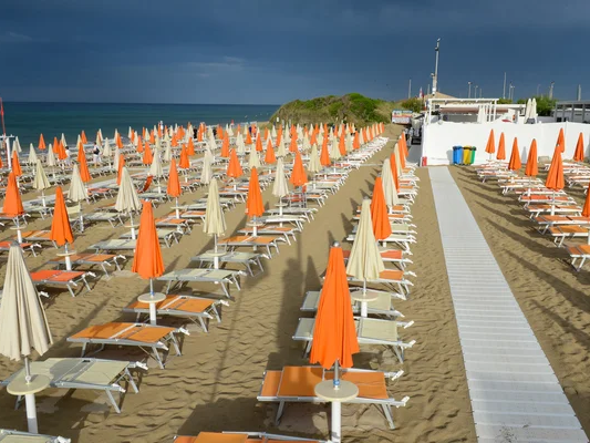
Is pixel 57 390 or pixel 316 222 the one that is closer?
pixel 57 390

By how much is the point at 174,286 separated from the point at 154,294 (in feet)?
7.60

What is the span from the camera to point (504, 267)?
32.1ft

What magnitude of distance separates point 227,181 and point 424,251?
40.4 feet

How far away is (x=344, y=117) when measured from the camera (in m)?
61.5

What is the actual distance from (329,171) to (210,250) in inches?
461

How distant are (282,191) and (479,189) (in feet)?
29.5

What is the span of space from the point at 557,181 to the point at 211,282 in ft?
28.3

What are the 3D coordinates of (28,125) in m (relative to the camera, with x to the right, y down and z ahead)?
(-40.42, -14.51, 79.44)

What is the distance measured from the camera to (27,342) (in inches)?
175

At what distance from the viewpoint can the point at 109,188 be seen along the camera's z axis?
58.5ft

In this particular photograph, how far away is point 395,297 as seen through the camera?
8.35 m

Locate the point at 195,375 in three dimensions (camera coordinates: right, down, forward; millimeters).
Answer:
(-1164, 1805, 6133)

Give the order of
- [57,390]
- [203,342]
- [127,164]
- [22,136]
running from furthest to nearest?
[22,136], [127,164], [203,342], [57,390]

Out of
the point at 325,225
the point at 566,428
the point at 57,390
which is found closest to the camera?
the point at 566,428

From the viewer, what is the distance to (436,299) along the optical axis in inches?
325

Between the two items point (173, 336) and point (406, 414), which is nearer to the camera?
point (406, 414)

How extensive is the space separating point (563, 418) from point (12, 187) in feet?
34.5

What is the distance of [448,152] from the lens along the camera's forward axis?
24.8m

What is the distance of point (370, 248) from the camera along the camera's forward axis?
6534mm

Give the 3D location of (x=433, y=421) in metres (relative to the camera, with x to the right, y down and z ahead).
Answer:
(1.34, 1.93, 5.08)

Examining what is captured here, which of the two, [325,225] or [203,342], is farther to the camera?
[325,225]

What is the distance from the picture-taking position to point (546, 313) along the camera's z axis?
24.8 ft
